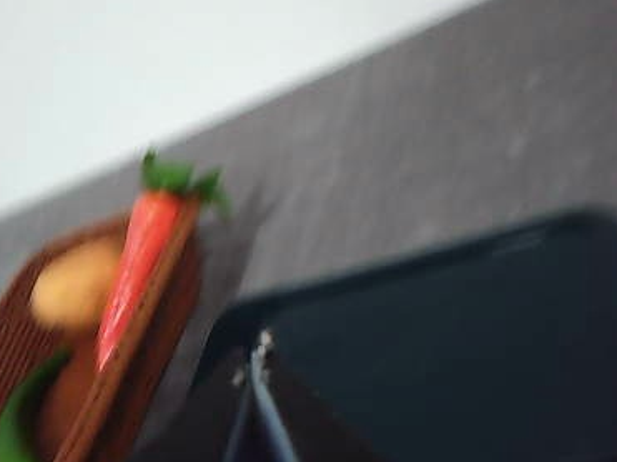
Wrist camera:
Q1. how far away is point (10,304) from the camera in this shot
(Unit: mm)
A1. 596 mm.

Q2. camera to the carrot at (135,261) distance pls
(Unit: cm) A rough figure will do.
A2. Depth: 52 cm.

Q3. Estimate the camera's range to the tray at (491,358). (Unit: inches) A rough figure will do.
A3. Depth: 15 in.

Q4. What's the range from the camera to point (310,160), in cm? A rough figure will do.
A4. 65 cm.

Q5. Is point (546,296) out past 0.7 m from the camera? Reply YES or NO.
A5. NO

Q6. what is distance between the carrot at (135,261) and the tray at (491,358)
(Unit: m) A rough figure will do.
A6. approx 0.26 m

